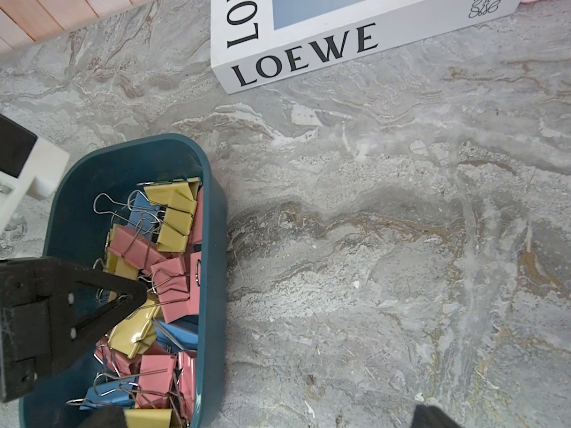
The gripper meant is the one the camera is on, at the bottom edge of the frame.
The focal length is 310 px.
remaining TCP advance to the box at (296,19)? 287 millimetres.
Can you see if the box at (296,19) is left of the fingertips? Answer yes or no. No.
